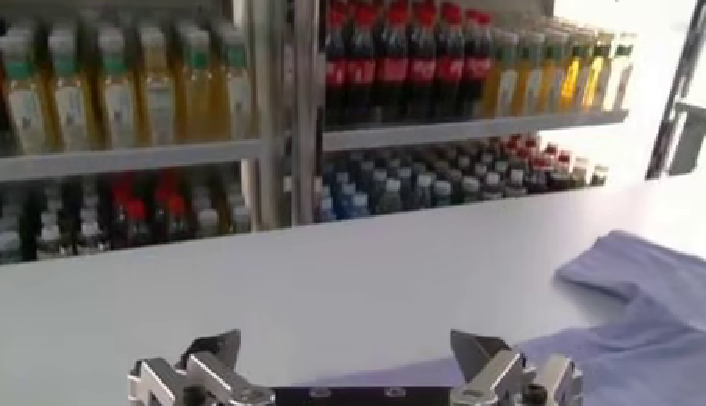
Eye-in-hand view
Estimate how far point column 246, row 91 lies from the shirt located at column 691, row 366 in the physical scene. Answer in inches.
32 inches

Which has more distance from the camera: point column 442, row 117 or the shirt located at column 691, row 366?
point column 442, row 117

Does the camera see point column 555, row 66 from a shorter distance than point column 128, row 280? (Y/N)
N

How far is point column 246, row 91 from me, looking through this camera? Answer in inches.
38 inches

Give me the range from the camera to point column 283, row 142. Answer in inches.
38 inches

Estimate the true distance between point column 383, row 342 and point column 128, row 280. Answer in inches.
8 inches

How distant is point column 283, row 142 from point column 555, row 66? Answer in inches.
28 inches

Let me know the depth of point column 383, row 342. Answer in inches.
14 inches

